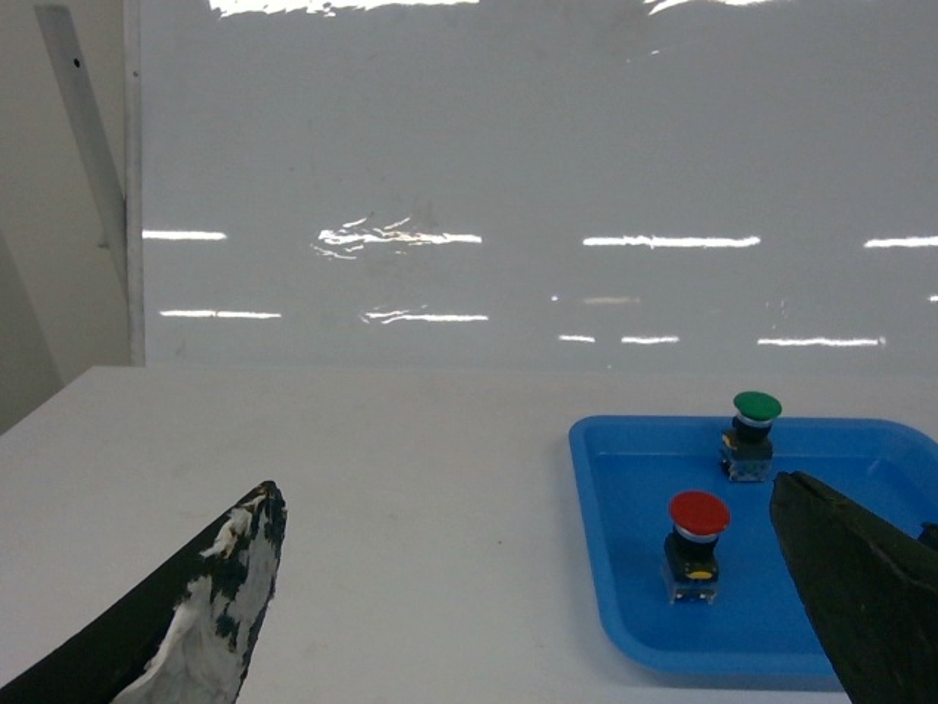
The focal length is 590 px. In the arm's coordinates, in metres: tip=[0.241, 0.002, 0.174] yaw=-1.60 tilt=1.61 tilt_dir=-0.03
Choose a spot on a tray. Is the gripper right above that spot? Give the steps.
Tray: at (603, 585)
Spot straight below the gripper: below the picture
Gap right in the picture ~ 0.074 m
Gap up in the picture ~ 0.196 m
Picture right, in the arm's axes = (cos(yaw), sin(yaw)) = (cos(-1.60), sin(-1.60)) = (-0.029, -1.000)
Picture up, in the arm's axes = (-sin(yaw), cos(yaw)) = (1.000, -0.029)
Move = gap right * picture right + gap up * picture up = 0.074 * (-0.029, -1.000) + 0.196 * (1.000, -0.029) = (0.194, -0.080) m
Goal = tip + move = (0.241, 0.002) + (0.194, -0.080) = (0.435, -0.078) m
Length of the move = sqrt(0.194**2 + (-0.080)**2) = 0.210 m
Lined up (within 0.02 m)? 0.210 >= 0.02, so no
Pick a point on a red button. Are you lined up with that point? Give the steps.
Red button: at (701, 514)
Spot straight below the gripper: below the picture
Gap right in the picture ~ 0.138 m
Gap up in the picture ~ 0.214 m
Picture right, in the arm's axes = (cos(yaw), sin(yaw)) = (cos(-1.60), sin(-1.60)) = (-0.029, -1.000)
Picture up, in the arm's axes = (-sin(yaw), cos(yaw)) = (1.000, -0.029)
Move = gap right * picture right + gap up * picture up = 0.138 * (-0.029, -1.000) + 0.214 * (1.000, -0.029) = (0.210, -0.144) m
Goal = tip + move = (0.241, 0.002) + (0.210, -0.144) = (0.451, -0.142) m
Length of the move = sqrt(0.210**2 + (-0.144)**2) = 0.255 m
Lined up (within 0.02 m)? 0.255 >= 0.02, so no
